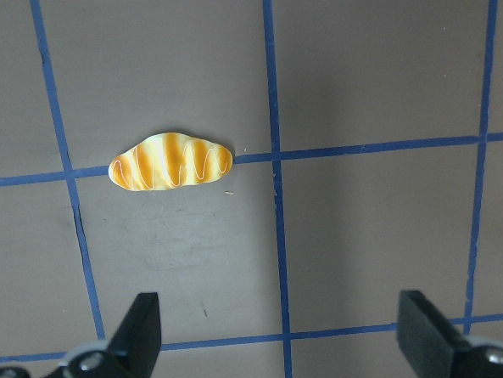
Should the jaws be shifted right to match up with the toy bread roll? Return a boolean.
false
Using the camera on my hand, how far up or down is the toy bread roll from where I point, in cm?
A correction of 2.7 cm up.
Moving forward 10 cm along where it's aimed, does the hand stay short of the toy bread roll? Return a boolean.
true
